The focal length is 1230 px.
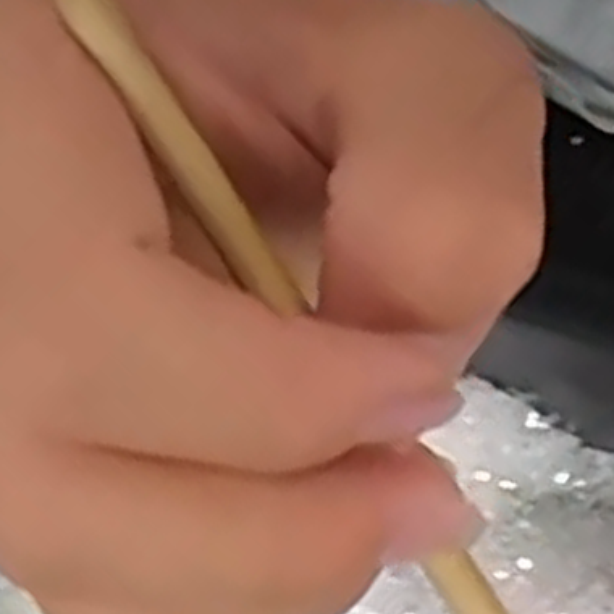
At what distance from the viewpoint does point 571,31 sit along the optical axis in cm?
44.4

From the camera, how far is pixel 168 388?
121 mm

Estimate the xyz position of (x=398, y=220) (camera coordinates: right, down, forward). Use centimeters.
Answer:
(1.0, -0.9, 13.3)

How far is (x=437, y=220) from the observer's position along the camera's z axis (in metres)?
0.13

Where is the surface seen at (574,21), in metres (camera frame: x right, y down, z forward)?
(0.095, -0.101, 0.442)

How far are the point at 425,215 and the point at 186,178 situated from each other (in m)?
0.03

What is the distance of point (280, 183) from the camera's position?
156 millimetres

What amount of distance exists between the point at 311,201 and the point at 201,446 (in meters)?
0.04

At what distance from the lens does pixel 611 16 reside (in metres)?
0.44

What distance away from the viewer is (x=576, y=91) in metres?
0.48

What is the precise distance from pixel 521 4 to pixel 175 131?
328 millimetres

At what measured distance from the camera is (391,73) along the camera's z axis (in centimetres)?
14.9

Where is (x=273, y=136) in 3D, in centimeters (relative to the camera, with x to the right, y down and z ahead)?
(-0.4, -2.1, 15.5)

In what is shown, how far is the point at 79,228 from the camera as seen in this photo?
0.396 feet

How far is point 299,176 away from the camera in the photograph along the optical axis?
15.7 cm
